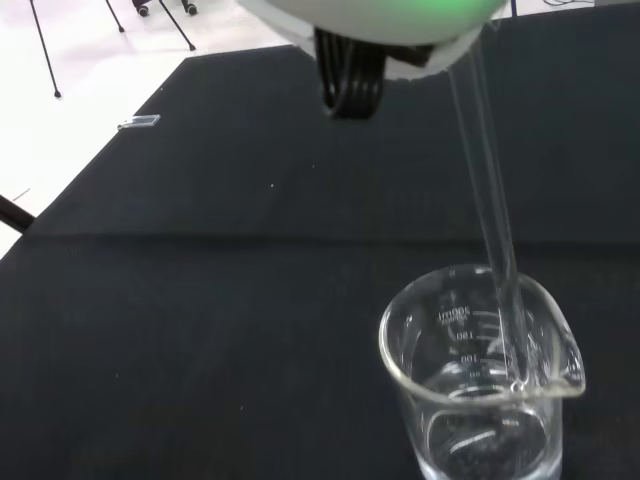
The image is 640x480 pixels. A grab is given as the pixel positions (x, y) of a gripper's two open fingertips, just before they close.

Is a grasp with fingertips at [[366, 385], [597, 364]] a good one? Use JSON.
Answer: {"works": true}

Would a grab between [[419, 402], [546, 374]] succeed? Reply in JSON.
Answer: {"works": false, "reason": "too_narrow"}

